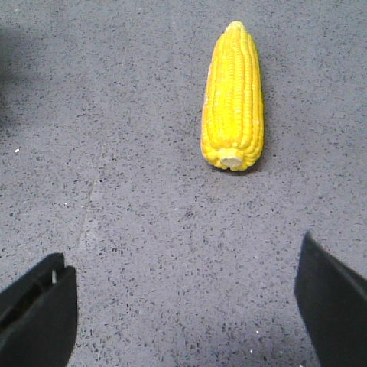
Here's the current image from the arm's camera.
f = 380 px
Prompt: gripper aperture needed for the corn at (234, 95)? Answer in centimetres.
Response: 5.0 centimetres

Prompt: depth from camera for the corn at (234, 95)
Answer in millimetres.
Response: 311 millimetres

